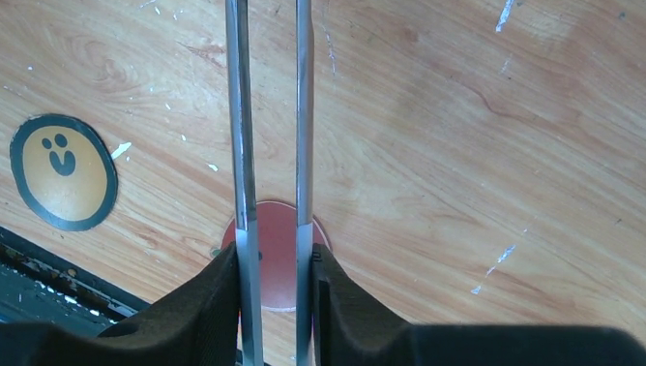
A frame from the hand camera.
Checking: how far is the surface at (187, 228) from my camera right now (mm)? 287 mm
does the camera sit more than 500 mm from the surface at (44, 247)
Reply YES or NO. NO
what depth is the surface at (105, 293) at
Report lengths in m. 0.324 m
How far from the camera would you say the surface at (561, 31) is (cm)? 21.2 cm
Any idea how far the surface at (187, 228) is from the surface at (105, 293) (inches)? 4.2 in
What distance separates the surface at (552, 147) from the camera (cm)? 23.4 cm
